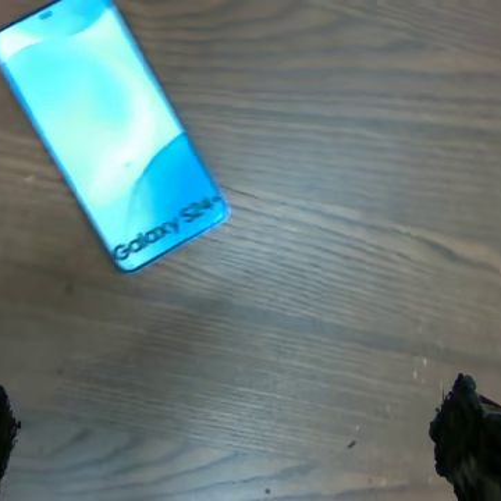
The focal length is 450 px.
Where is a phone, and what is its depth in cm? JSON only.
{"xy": [67, 54], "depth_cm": 25.5}
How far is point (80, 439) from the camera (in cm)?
27.0
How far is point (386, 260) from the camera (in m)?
0.288
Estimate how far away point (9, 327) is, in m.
0.264
